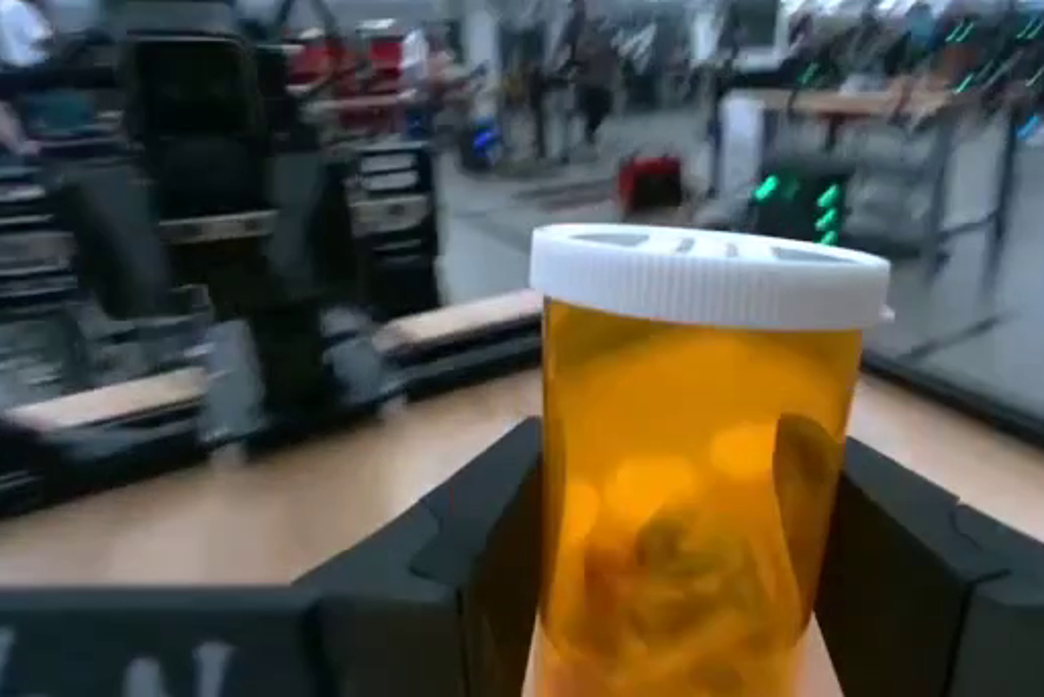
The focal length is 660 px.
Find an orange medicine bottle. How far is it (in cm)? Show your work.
Position in the image: (699, 462)
Edge pixels: (544, 459), (842, 462)
Apparent size = √((842 - 544)² + (462 - 459)²) = 298 px
Physical size ≈ 3.7 cm
Distance from the camera = focal length × physical size / apparent size = 660 × 3.7 / 298 = 8.2 cm
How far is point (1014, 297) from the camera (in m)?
2.817
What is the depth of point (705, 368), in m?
0.072
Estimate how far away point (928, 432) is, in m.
0.408
